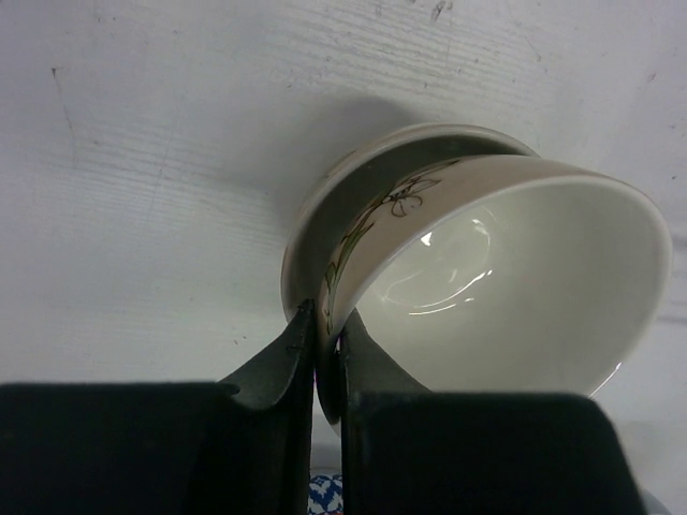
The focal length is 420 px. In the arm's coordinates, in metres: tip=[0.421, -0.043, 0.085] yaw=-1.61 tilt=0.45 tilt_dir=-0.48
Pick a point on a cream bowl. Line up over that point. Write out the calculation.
Cream bowl: at (499, 273)
Going straight down, the gripper lands at: (327, 330)
Error right in the picture ≈ 0.081 m
Error up in the picture ≈ 0.003 m
Picture right, in the arm's axes = (cos(yaw), sin(yaw)) = (cos(-1.61), sin(-1.61)) = (-0.039, -0.999)
Picture up, in the arm's axes = (-sin(yaw), cos(yaw)) = (0.999, -0.039)
Move = error right * picture right + error up * picture up = 0.081 * (-0.039, -0.999) + 0.003 * (0.999, -0.039) = (0.000, -0.081) m
Goal = tip + move = (0.421, -0.043) + (0.000, -0.081) = (0.421, -0.124) m
Length of the move = sqrt(0.000^2 + (-0.081)^2) = 0.081 m
Lined up before the move (within 0.02 m)? 0.081 >= 0.02, so no
